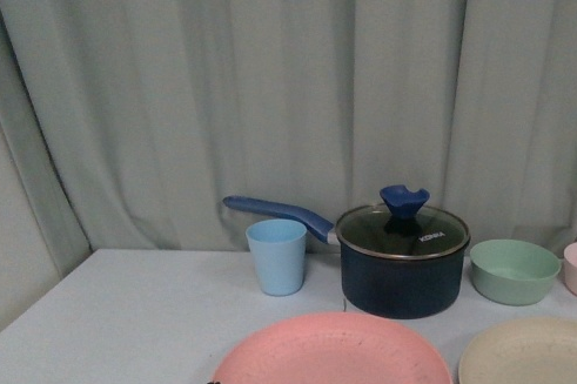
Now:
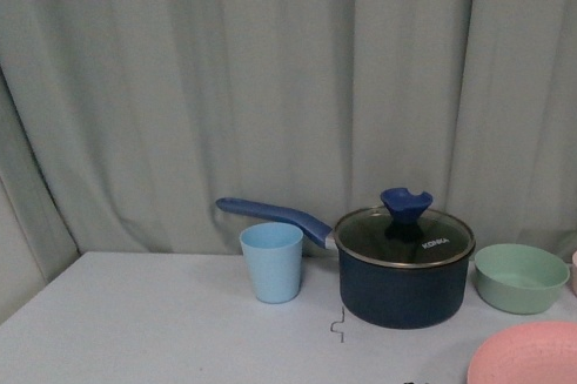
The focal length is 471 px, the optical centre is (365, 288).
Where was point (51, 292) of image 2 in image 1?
[66, 286]
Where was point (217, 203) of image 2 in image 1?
[224, 201]
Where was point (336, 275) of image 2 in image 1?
[338, 269]
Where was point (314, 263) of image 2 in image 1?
[317, 259]
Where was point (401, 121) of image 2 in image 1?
[399, 122]
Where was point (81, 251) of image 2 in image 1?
[93, 248]
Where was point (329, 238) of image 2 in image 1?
[331, 234]
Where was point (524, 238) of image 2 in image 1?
[518, 234]
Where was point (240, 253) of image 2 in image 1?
[246, 248]
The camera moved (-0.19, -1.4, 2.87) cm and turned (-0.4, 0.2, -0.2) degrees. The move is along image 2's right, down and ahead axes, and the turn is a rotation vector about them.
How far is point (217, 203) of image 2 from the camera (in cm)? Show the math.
In image 1: (224, 201)
Lens distortion: small
With the camera's turn undone = (224, 201) rotated by (0.4, -0.2, 0.2) degrees = (222, 197)
Disparity in y = 197 − 203 = -6 px, too small to triangulate
Depth ≈ 62.7 cm
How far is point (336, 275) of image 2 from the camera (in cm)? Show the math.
In image 1: (338, 269)
Lens distortion: small
With the camera's turn undone = (338, 269) rotated by (0.4, -0.2, 0.2) degrees = (336, 266)
Disparity in y = 266 − 275 = -9 px, too small to triangulate
Depth ≈ 66.3 cm
